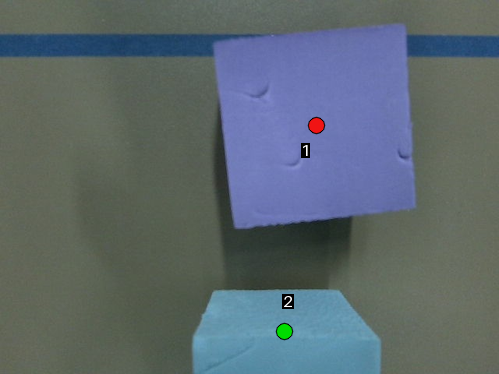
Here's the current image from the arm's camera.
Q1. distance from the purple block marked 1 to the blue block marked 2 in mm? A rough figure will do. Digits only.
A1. 67

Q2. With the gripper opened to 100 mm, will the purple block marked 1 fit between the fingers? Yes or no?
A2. Yes.

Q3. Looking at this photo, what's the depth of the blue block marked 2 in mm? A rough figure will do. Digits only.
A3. 114

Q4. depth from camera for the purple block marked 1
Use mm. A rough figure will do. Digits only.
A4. 116

